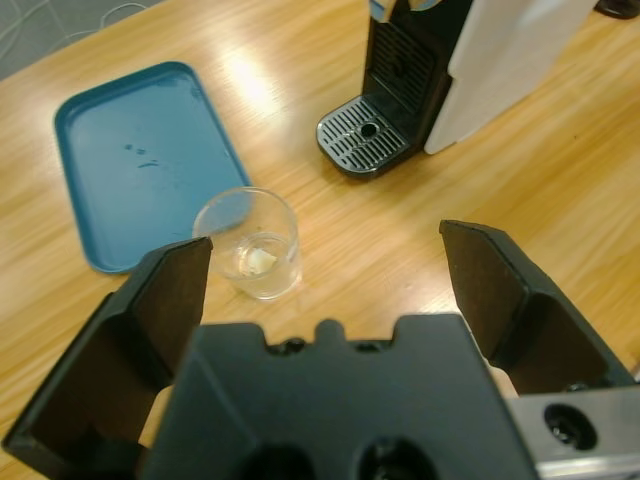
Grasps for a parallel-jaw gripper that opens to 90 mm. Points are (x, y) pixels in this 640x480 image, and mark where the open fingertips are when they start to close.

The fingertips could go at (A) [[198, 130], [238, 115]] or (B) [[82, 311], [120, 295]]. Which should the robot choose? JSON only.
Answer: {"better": "A", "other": "misses"}

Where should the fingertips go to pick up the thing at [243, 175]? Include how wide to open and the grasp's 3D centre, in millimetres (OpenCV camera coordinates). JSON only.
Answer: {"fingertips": [[54, 185], [87, 172]], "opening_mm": 36, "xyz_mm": [-272, -86, 312]}

